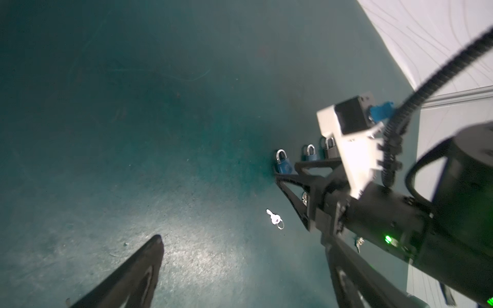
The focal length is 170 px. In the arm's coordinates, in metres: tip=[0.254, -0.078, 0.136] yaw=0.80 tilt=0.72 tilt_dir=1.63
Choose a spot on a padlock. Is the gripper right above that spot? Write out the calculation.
Padlock: at (283, 167)
Where the gripper would land: (184, 198)
Error right in the image ≈ 0.150 m
Error up in the image ≈ 0.030 m
Image right, in the arm's axes = (cos(yaw), sin(yaw)) = (cos(0.80), sin(0.80)) = (0.697, 0.717)
Image up, in the arm's axes = (-sin(yaw), cos(yaw)) = (-0.717, 0.697)
Move = error right × image right + error up × image up = 0.150 × (0.697, 0.717) + 0.030 × (-0.717, 0.697) = (0.083, 0.128) m
Target = tip + move = (0.254, -0.078) + (0.083, 0.128) = (0.337, 0.050) m
Length of the move = √(0.083² + 0.128²) = 0.153 m
Lined up (within 0.02 m)? 0.153 ≥ 0.02, so no
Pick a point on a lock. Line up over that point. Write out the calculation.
Lock: at (331, 152)
Where the gripper would land: (184, 198)
Error right in the image ≈ 0.277 m
Error up in the image ≈ 0.055 m
Image right, in the arm's axes = (cos(yaw), sin(yaw)) = (cos(0.80), sin(0.80)) = (0.697, 0.717)
Image up, in the arm's axes = (-sin(yaw), cos(yaw)) = (-0.717, 0.697)
Move = error right × image right + error up × image up = 0.277 × (0.697, 0.717) + 0.055 × (-0.717, 0.697) = (0.154, 0.237) m
Target = tip + move = (0.254, -0.078) + (0.154, 0.237) = (0.408, 0.159) m
Length of the move = √(0.154² + 0.237²) = 0.283 m
Lined up already (within 0.02 m)? 0.283 ≥ 0.02, so no
